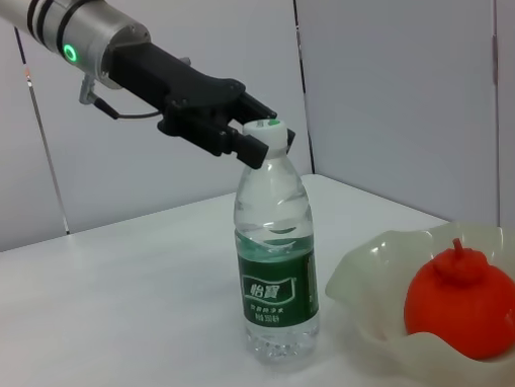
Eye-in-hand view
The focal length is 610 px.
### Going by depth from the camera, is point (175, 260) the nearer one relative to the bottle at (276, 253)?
No

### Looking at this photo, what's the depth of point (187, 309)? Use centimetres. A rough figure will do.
Maybe 60 cm.

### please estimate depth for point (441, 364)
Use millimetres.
It's about 402 mm away.

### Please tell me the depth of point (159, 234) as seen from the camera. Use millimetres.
Depth: 821 mm.

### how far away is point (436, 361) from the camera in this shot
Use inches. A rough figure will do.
The depth is 16 in.

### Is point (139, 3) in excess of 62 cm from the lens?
Yes

